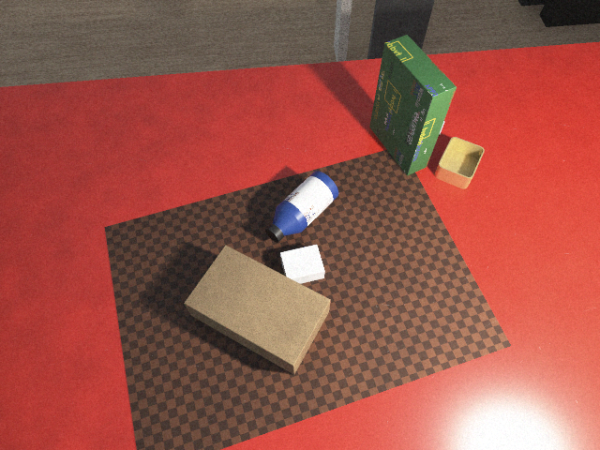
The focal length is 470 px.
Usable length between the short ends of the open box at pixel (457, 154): 2.9 inches
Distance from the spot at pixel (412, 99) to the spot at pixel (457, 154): 7.8 inches
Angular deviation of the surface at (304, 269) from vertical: 89°
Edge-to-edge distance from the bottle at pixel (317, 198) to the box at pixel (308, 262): 0.8 inches
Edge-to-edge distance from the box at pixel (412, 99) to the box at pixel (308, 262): 9.0 inches
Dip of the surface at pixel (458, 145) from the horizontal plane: 89°
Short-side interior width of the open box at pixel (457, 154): 2.3 inches
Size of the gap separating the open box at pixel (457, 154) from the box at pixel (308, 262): 10.6 inches
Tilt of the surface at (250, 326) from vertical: 90°
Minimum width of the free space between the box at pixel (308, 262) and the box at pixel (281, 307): 0.2 inches
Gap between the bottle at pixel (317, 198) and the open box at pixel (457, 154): 7.5 inches
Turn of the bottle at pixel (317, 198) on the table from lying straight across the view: 48°
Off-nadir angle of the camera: 29°
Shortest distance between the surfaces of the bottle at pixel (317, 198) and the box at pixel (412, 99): 5.6 inches
